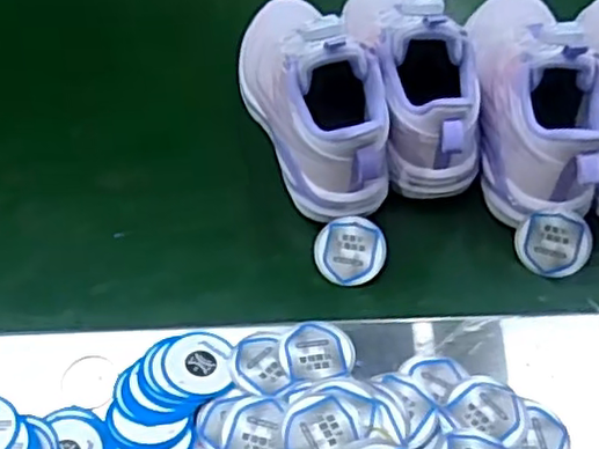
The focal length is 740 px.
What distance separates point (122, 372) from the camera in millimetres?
448

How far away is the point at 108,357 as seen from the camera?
459 millimetres

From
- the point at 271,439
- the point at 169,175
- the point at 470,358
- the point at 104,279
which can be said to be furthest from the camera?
the point at 169,175

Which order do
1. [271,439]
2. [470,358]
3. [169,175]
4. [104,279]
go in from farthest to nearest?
[169,175]
[104,279]
[470,358]
[271,439]

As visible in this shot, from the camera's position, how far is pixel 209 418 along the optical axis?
0.431 meters

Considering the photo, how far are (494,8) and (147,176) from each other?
31.3cm

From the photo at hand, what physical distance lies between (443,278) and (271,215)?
0.438 feet

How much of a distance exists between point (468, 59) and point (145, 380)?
31.5 centimetres

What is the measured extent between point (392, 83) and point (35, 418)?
32.7 cm

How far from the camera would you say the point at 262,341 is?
0.466 m

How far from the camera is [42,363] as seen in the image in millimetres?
451

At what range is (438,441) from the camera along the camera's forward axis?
0.428 m

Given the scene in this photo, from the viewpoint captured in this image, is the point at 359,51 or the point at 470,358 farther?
the point at 359,51

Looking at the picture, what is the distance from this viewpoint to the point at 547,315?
0.481 m

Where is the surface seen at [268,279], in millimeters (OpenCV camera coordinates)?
(-23, 40, 530)

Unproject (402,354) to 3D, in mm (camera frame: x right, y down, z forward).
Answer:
(65, 83, 468)

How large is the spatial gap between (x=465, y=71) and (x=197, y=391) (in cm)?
29.4

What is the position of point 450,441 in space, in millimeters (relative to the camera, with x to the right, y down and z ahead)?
(87, 126, 429)

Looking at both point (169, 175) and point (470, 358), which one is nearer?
point (470, 358)

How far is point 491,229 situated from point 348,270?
117 millimetres

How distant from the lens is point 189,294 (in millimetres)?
518

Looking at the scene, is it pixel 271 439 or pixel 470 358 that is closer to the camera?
pixel 271 439

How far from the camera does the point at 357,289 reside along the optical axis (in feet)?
1.710
